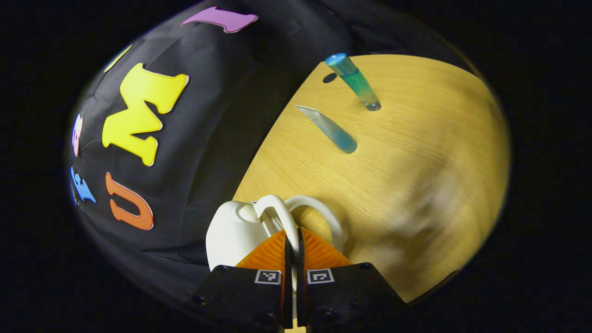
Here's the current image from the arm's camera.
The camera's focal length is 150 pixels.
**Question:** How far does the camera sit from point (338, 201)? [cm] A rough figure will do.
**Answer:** 20 cm.

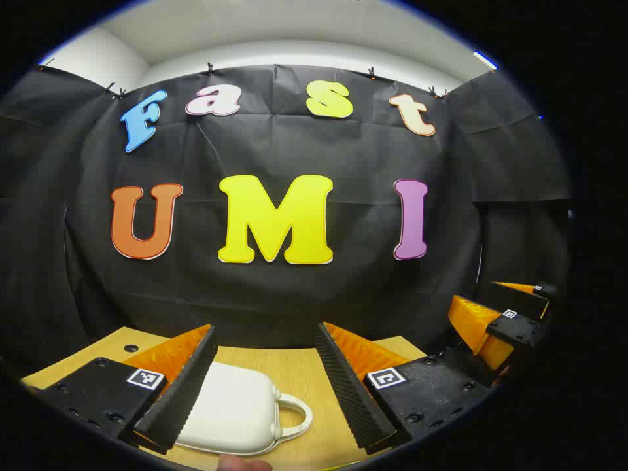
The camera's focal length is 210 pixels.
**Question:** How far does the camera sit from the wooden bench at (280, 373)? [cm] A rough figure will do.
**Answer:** 41 cm.

